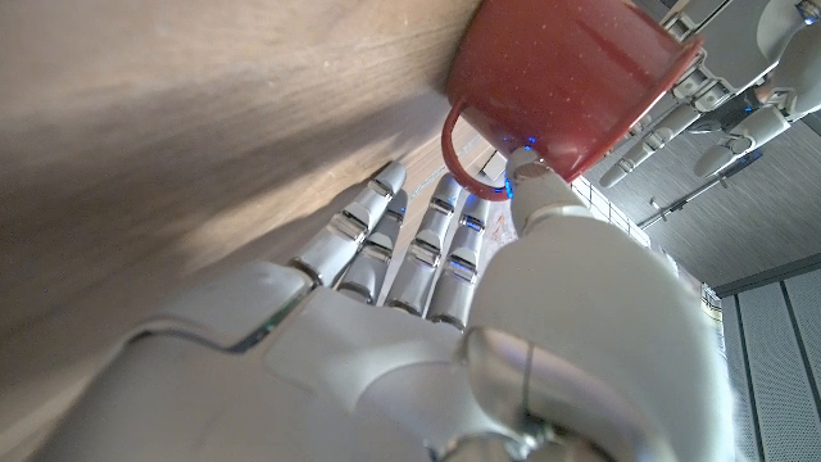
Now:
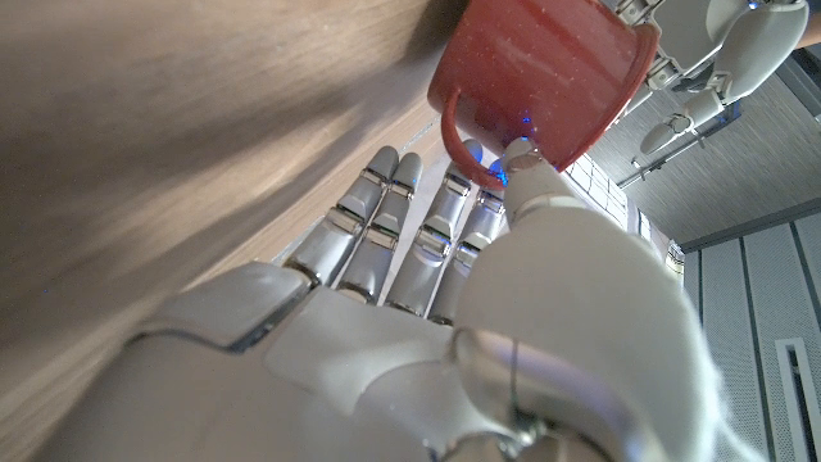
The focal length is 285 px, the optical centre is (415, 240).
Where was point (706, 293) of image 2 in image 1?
[749, 341]
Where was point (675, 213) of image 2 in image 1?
[703, 254]
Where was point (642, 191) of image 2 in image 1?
[664, 232]
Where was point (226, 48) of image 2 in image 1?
[203, 80]
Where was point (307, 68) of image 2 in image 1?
[305, 107]
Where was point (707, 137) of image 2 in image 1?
[729, 177]
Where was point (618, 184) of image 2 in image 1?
[639, 225]
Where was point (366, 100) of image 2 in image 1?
[374, 142]
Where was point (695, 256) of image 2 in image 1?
[732, 300]
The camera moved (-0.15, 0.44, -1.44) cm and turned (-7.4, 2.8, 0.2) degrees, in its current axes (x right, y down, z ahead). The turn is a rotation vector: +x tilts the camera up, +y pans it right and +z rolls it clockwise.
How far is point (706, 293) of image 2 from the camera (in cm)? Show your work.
Match in image 1: (749, 341)
Lens distortion: small, but non-square pixels can throw off triangulation
Depth by eye: about 172.6 cm
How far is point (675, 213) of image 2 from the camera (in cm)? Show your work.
Match in image 1: (703, 254)
Lens distortion: small
Without the rotation = (703, 254) rotated by (7.4, -2.8, -0.2) degrees = (677, 216)
Parallax in y = 216 - 213 = 3 px, too small to triangulate
Depth by eye: about 197.0 cm
